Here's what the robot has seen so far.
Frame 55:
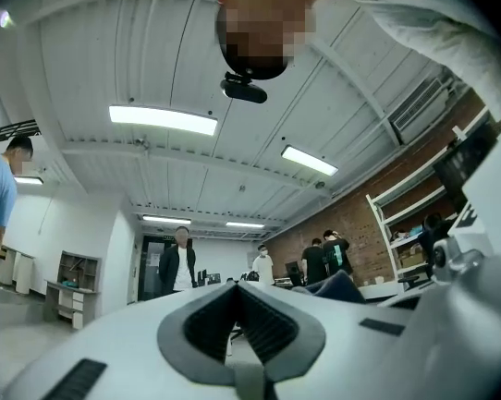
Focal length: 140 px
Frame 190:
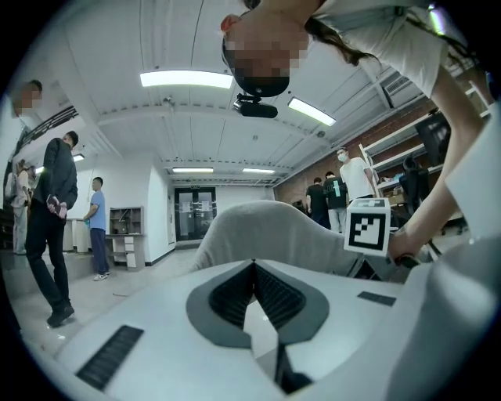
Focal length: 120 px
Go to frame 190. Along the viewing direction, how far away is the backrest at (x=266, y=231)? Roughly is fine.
From where the picture was taken, the backrest at (x=266, y=231) is about 0.3 m away.
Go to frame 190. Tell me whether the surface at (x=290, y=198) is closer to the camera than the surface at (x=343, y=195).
No.
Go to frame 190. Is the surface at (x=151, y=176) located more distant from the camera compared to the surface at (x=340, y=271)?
Yes.
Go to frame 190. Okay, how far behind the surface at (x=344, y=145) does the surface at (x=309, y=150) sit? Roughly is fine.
Along the optical axis, the surface at (x=309, y=150) is offset behind the surface at (x=344, y=145) by 0.9 m.
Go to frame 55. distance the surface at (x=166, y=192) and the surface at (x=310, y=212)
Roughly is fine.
A string stretched from the surface at (x=166, y=192) to the surface at (x=310, y=212) would measure 3.9 m.
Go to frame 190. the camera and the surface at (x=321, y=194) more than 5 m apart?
No.
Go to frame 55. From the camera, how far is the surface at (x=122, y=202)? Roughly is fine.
Relative to the camera, the surface at (x=122, y=202) sits at a depth of 2.3 m.
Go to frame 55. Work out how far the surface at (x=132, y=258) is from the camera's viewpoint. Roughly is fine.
Seen from the camera, the surface at (x=132, y=258) lies at a depth of 3.1 m.
